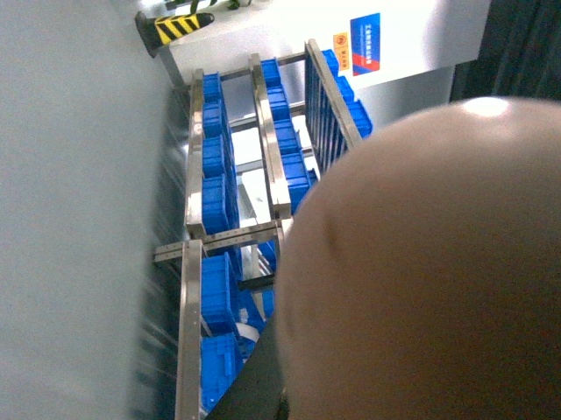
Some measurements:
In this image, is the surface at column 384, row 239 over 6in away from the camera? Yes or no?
no

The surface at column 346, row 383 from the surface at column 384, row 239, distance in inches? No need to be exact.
1in

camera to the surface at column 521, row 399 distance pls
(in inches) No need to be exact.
2in

